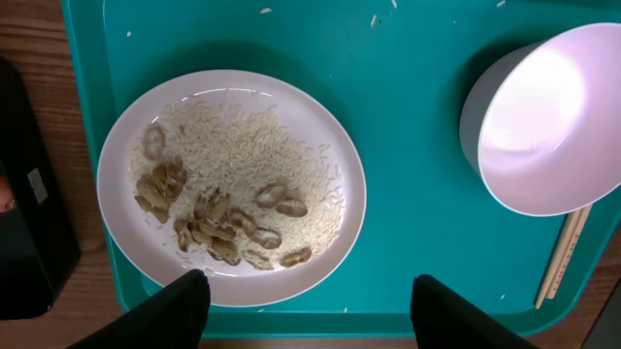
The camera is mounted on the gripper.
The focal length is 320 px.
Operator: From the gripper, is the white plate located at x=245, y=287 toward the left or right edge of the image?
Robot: Left
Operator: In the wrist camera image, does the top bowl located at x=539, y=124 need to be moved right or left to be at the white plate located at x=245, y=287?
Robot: Left
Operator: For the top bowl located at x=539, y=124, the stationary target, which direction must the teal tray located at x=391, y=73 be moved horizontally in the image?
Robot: Right
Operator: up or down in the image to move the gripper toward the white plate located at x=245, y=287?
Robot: Down
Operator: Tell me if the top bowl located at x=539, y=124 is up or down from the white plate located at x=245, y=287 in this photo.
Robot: Up
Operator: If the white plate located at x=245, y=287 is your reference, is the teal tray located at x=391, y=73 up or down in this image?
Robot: Up
